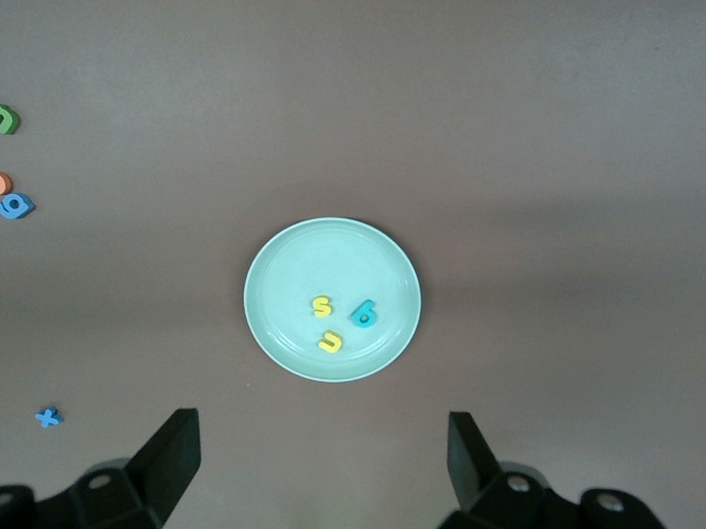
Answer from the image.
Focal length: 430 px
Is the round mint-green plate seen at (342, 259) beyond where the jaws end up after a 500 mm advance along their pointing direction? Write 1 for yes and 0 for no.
0
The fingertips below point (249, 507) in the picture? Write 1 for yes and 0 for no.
0
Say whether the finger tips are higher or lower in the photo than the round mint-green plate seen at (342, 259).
lower
